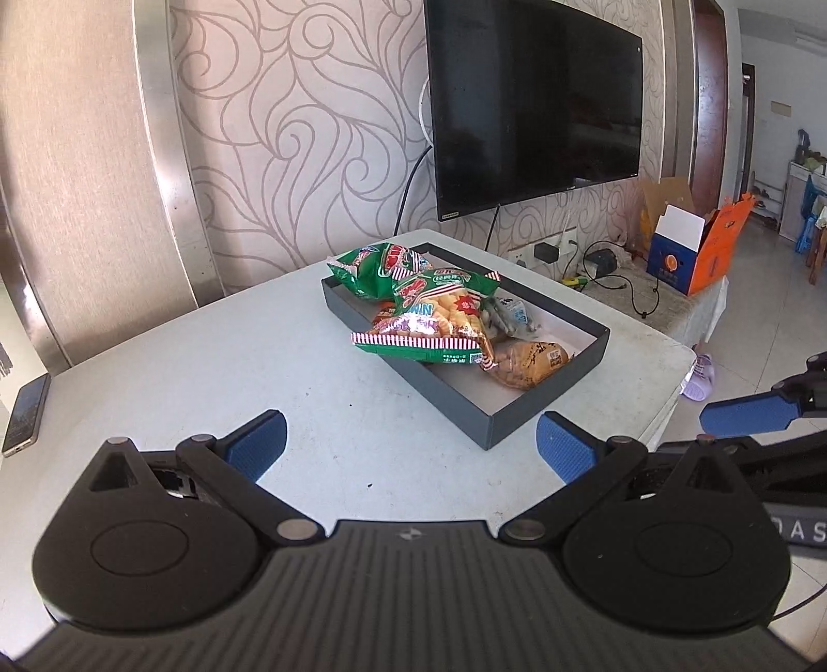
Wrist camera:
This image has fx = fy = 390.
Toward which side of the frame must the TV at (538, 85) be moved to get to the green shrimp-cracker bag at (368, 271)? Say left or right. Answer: left
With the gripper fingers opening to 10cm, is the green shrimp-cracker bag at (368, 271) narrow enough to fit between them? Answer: yep
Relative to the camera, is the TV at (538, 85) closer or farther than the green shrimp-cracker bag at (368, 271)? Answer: farther
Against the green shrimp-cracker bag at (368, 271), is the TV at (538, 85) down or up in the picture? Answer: up
